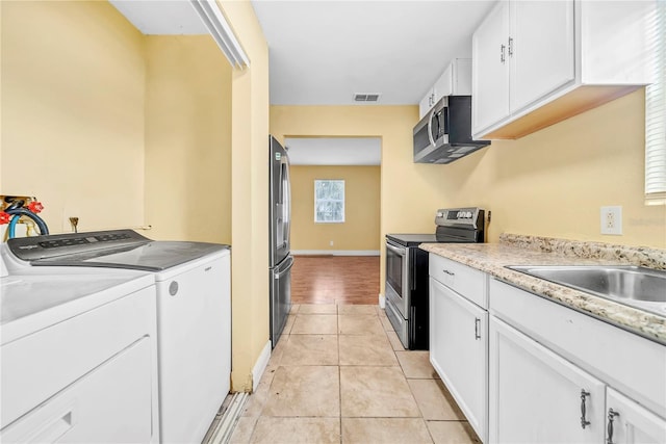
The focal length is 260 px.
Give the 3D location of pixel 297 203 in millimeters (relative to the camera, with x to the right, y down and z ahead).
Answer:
(-1003, -523, 7332)

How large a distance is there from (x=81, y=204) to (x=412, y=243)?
2223 mm

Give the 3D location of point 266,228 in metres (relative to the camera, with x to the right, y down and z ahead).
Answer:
(-0.50, 0.05, 2.01)

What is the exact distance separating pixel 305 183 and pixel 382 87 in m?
4.81

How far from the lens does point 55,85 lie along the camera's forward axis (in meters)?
1.34

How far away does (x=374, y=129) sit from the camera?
10.4 feet

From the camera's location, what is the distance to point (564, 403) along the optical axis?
0.77 m

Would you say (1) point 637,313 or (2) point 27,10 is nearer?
(1) point 637,313

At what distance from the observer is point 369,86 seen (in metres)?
2.68

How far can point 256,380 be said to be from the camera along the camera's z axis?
1711mm

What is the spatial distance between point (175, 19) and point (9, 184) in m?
1.43

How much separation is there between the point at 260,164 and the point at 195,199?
0.57 m

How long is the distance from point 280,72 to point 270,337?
233 centimetres

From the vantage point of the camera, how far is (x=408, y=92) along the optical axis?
2797 millimetres

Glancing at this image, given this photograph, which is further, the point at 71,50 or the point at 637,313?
the point at 71,50

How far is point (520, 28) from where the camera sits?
1334 mm

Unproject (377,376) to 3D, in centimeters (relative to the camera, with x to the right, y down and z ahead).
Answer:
(31, 108, 183)

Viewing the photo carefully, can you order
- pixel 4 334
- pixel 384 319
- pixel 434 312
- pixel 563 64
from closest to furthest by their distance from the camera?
pixel 4 334 → pixel 563 64 → pixel 434 312 → pixel 384 319

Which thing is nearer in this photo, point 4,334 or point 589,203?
point 4,334

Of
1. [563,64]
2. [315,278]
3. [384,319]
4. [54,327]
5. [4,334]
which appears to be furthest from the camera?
[315,278]

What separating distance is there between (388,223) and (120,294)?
2722 millimetres

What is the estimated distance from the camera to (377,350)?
7.14ft

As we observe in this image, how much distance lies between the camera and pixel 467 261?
4.13ft
